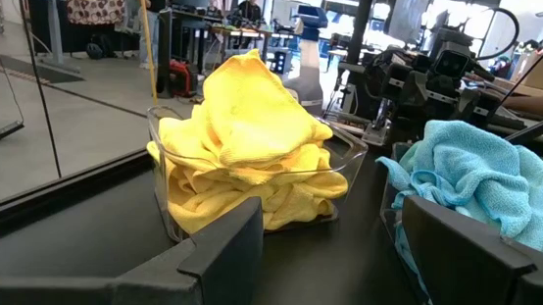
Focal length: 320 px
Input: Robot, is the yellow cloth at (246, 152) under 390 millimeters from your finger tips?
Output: yes
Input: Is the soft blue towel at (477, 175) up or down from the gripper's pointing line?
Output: down
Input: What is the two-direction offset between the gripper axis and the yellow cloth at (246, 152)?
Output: 63 millimeters to the left, then 39 millimeters down
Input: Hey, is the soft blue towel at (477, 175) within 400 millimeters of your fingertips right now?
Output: yes
